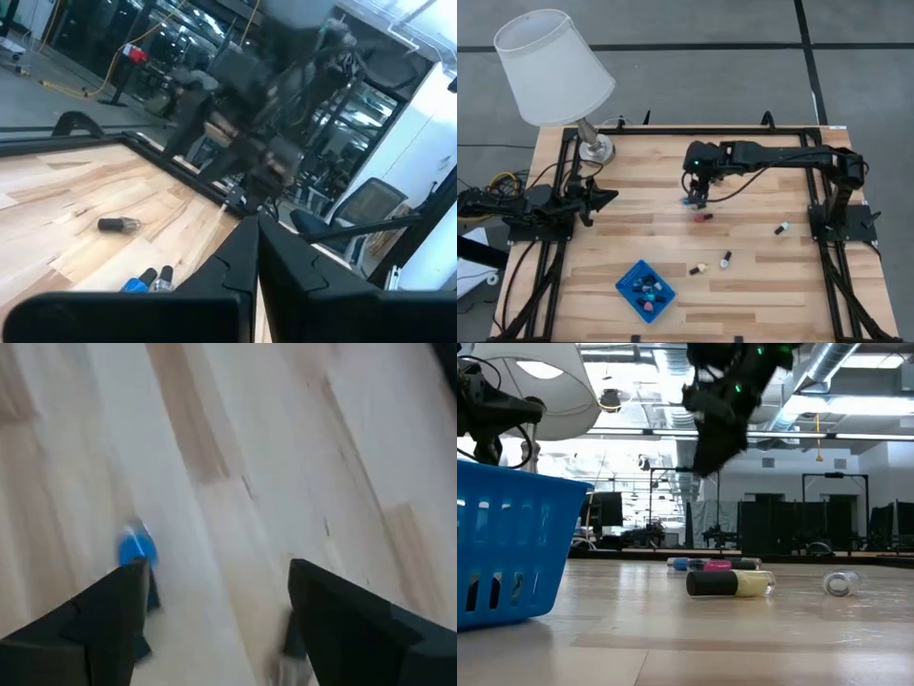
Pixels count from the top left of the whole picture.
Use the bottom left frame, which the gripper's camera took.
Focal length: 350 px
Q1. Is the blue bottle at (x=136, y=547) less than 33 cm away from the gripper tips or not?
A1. Yes.

